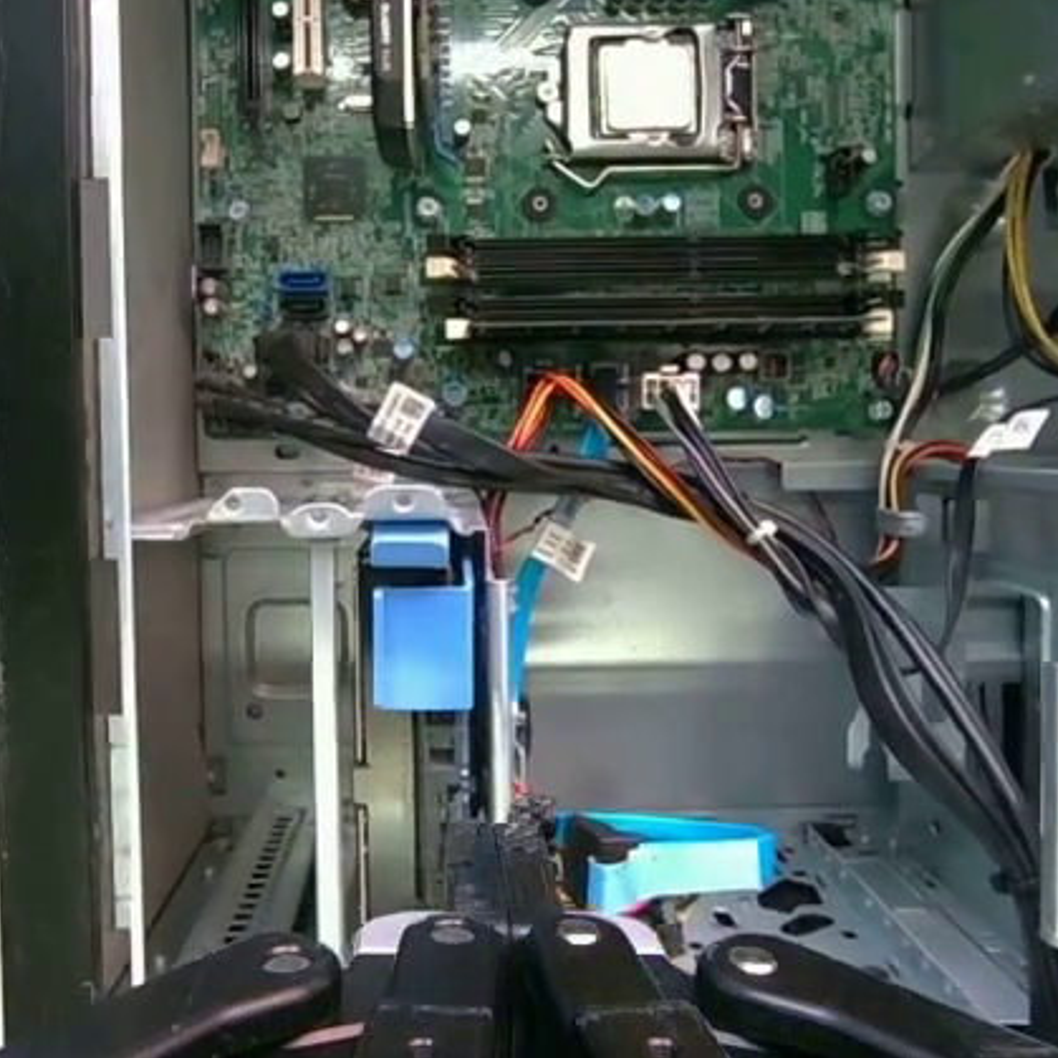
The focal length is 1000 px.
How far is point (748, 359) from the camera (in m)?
0.339
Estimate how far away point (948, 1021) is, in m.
0.097
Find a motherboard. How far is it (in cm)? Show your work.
Pixel: (549, 112)
Edge pixels: (198, 143), (895, 143)
Apparent size = 895 − 198 = 697 px
Real size ≈ 24.3 cm
Distance from the camera = focal length × real size ÷ apparent size = 1000 × 24.3 ÷ 697 = 34.9 cm
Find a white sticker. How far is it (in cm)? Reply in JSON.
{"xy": [397, 422], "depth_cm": 28.1}
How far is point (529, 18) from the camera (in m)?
0.347
